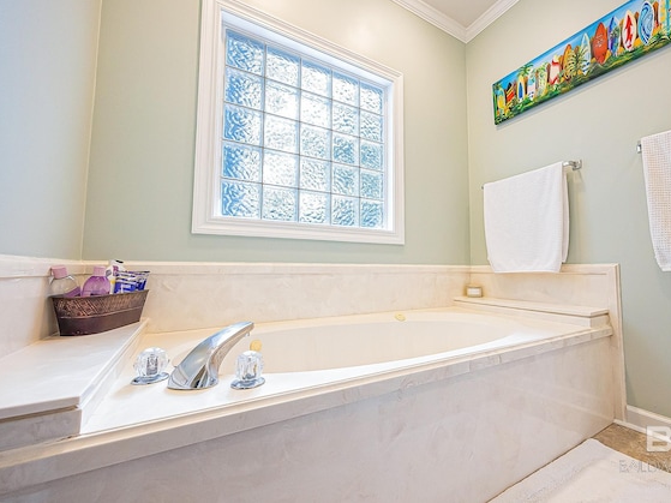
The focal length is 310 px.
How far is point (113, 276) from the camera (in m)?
1.18
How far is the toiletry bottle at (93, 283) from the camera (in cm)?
109.6
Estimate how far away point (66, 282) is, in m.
1.04
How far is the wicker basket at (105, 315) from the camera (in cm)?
102.7
